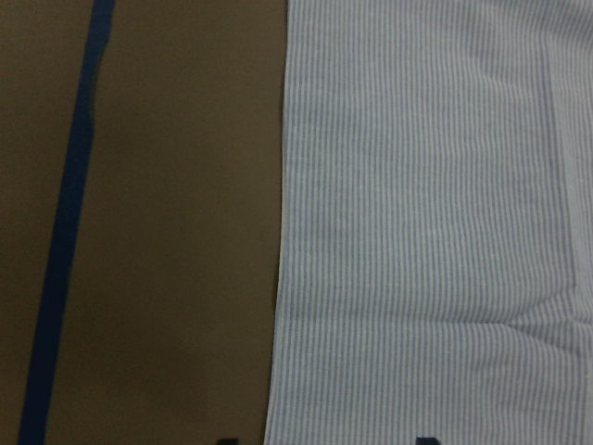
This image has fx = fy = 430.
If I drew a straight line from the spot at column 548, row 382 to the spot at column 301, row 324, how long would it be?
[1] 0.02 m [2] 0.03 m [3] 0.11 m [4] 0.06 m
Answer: 3
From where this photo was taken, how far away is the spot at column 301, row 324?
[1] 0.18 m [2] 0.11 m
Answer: 1
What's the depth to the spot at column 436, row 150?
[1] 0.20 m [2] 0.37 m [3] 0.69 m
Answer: 1
